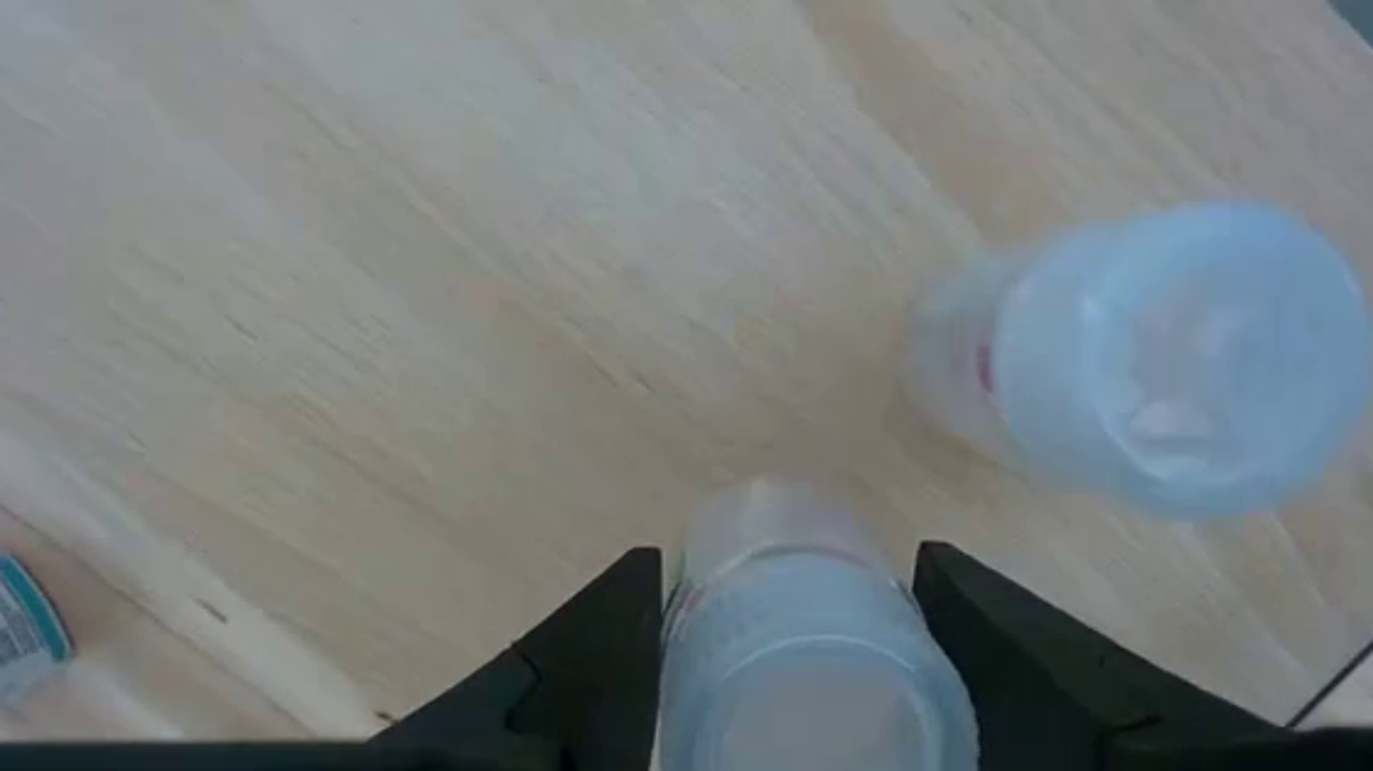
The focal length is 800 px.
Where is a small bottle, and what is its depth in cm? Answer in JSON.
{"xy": [816, 701], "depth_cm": 7.9}
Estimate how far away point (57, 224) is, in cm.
27.0
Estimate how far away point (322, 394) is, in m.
0.28
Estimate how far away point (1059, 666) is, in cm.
7.0
